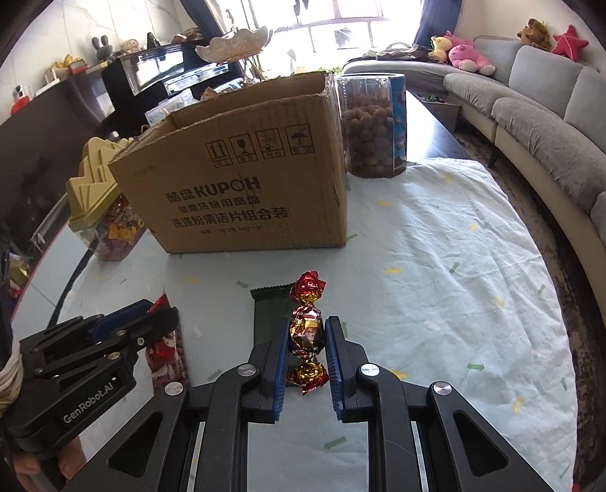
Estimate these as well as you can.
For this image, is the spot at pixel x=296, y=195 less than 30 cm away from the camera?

Yes.

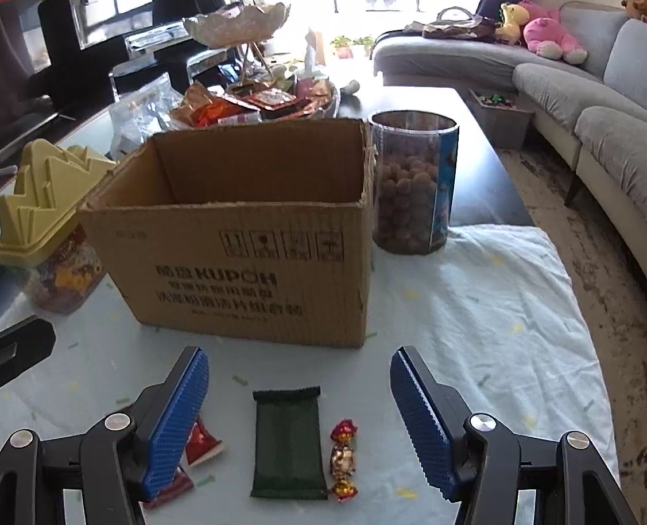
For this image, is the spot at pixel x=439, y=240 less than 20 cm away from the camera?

No.

